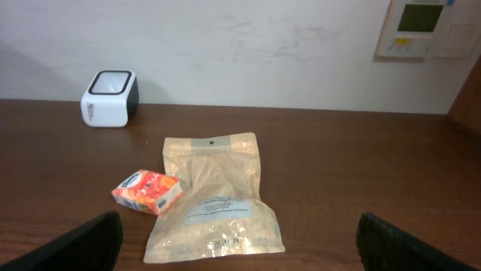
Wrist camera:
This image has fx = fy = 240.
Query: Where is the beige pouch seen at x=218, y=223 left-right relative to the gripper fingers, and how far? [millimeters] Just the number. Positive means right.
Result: -22
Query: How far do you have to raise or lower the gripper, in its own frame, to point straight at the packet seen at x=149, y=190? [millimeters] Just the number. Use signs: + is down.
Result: 117
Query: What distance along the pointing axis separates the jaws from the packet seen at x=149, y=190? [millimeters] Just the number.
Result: 172
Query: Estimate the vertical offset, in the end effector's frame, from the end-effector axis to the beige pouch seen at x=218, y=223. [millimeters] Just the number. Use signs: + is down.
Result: 126
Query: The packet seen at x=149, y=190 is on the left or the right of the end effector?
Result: left
